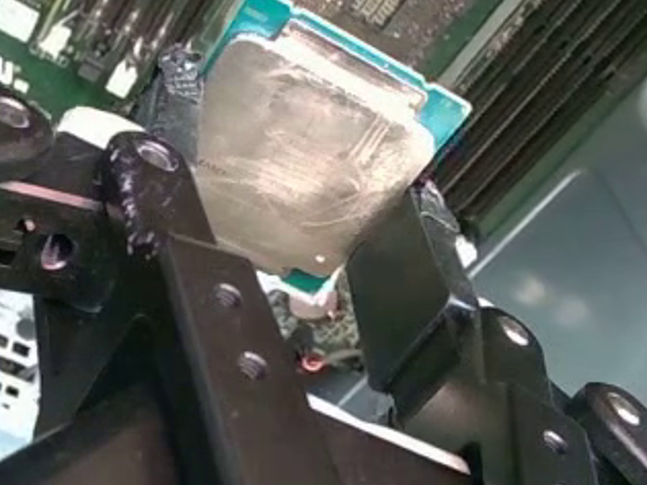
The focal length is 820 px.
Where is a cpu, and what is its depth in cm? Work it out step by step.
Location: (302, 144)
Endpoints: (201, 90), (389, 199)
Apparent size = sqrt((389 - 201)^2 + (199 - 90)^2) = 217 px
Real size: about 4.0 cm
Depth = focal length * real size / apparent size = 820 * 4.0 / 217 = 15.1 cm
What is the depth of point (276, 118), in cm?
14.0
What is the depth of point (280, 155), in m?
0.144
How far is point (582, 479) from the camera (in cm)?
8.9
